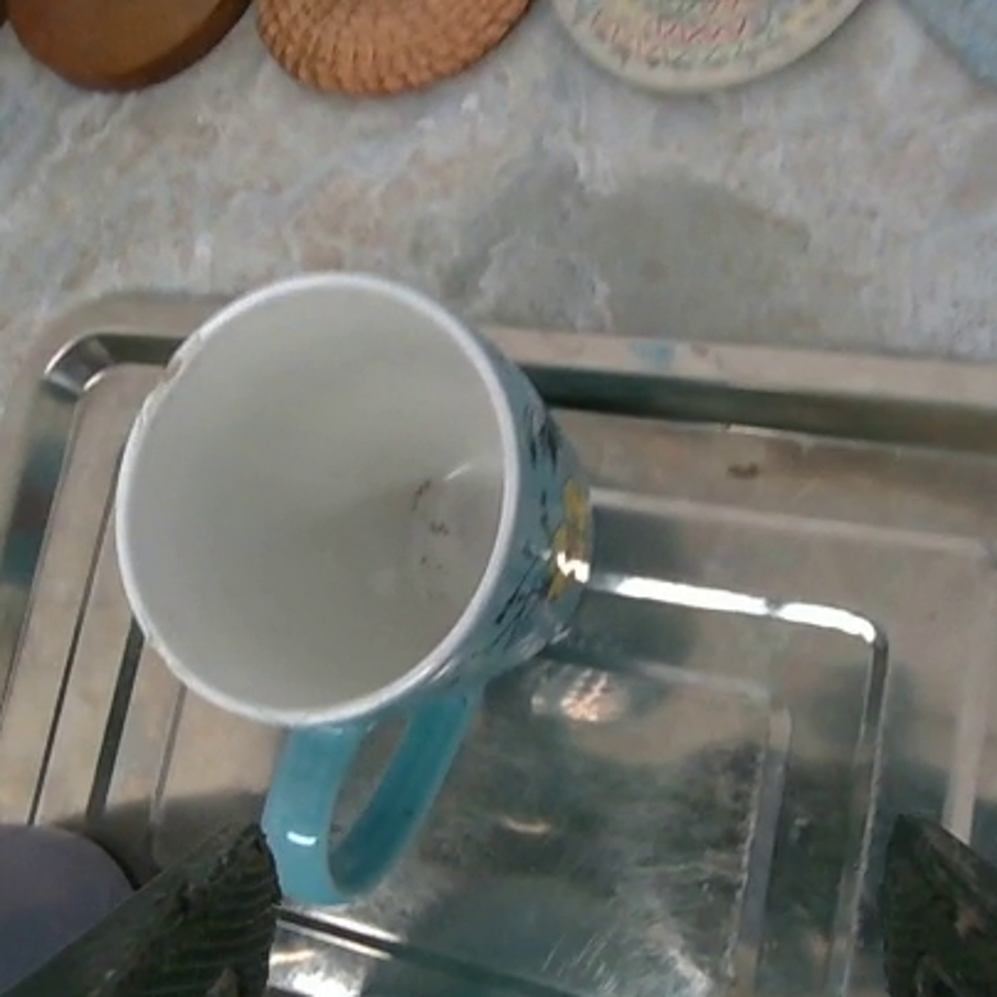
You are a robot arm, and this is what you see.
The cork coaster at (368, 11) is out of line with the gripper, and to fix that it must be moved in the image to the right.
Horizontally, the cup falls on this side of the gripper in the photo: left
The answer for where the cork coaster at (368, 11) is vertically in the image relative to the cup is up.
